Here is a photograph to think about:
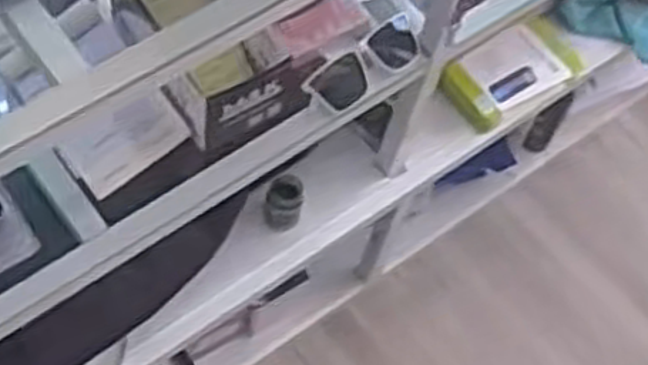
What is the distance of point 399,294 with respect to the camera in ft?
4.992

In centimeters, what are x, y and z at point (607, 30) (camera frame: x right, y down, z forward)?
(37.5, -20.3, 140.9)

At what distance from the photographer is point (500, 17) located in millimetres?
1108

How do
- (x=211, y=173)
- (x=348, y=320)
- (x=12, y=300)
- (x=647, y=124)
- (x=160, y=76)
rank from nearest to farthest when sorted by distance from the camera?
(x=160, y=76)
(x=12, y=300)
(x=211, y=173)
(x=348, y=320)
(x=647, y=124)

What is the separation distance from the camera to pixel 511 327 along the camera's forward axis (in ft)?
4.961

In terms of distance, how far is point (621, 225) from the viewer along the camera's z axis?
1.614 meters

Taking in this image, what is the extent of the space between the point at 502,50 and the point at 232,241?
0.447 m

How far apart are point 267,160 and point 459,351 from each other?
628 mm

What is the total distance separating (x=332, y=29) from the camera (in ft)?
3.355

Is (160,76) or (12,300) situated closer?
(160,76)

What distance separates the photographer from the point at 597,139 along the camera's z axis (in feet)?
5.423

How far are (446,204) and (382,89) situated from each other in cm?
55.2

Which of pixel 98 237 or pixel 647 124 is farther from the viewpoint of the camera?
pixel 647 124

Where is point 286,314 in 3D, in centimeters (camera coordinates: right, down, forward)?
(-5.2, 17.9, 141.7)

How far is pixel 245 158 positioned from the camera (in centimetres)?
97.2

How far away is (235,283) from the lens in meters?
1.153

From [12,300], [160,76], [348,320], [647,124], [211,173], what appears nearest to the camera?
[160,76]

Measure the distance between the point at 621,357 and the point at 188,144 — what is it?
0.842 metres

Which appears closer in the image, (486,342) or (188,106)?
(188,106)

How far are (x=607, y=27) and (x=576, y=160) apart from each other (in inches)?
11.07

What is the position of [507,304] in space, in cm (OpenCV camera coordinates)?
(26.1, 17.4, 152.3)

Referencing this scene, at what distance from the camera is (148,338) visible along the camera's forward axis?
110.7cm

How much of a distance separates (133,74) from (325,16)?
357 millimetres
